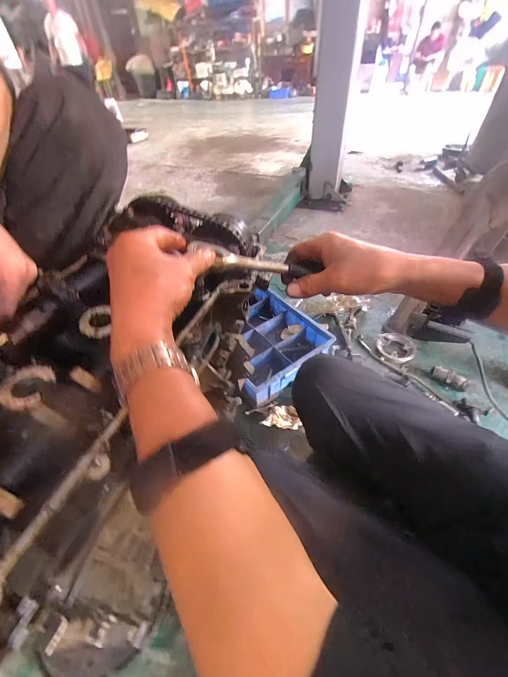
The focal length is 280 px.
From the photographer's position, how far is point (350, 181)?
2107mm

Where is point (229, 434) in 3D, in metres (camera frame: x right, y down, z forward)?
(-0.064, 0.246, 0.712)

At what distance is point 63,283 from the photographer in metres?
0.316

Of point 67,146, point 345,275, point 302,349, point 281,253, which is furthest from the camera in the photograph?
point 281,253

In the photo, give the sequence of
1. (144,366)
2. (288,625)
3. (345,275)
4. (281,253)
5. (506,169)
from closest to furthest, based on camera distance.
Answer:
(288,625) → (144,366) → (345,275) → (506,169) → (281,253)

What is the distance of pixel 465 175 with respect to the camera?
2.010 metres

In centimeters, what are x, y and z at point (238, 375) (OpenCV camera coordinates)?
(-5.0, 11.6, 86.3)

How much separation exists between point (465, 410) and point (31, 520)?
91.3cm

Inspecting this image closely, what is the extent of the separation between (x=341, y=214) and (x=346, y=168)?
68.1 cm

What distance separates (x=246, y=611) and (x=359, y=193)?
217.4 centimetres

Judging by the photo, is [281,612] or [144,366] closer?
[281,612]

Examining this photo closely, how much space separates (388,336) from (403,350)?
2.63 inches

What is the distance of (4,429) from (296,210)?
1.724m

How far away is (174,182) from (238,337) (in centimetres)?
197.2

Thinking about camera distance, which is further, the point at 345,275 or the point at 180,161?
the point at 180,161

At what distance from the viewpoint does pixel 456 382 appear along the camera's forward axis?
79.9 centimetres

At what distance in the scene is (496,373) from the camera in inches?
33.49

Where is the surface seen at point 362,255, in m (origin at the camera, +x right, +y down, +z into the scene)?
(0.111, -0.085, 0.284)

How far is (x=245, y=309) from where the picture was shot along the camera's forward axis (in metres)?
0.847

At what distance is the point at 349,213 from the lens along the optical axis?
5.762 ft

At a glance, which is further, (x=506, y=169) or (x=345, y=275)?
(x=506, y=169)

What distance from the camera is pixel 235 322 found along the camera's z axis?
0.855m

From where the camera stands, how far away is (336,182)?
1.848 m
